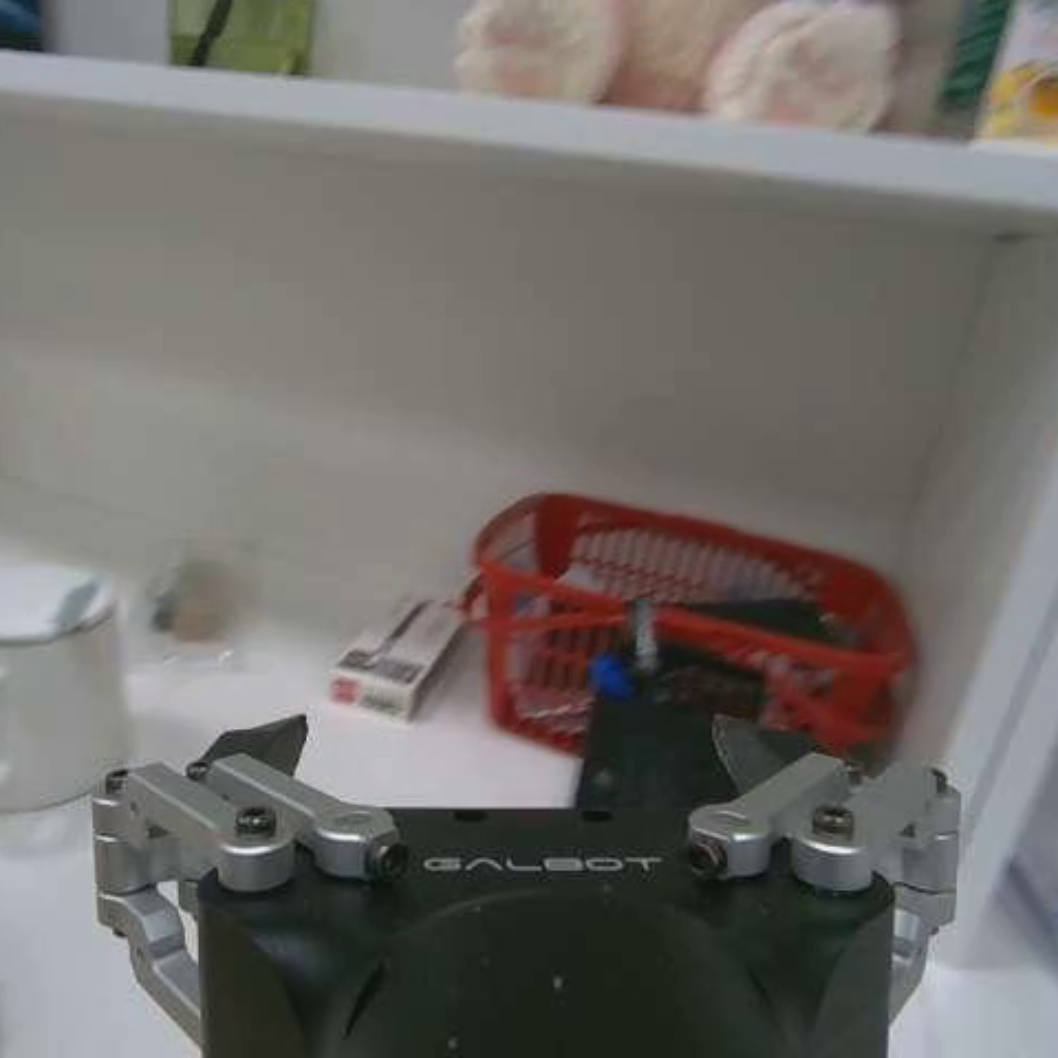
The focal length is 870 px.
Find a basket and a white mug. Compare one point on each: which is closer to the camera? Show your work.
Basket: at (560, 560), depth ≈ 63.3 cm
White mug: at (27, 710), depth ≈ 39.7 cm
Compare the depths: 39.7 < 63.3
Closer to the camera: white mug
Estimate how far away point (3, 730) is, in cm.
39.4
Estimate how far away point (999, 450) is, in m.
0.406
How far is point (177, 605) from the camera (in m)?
0.610
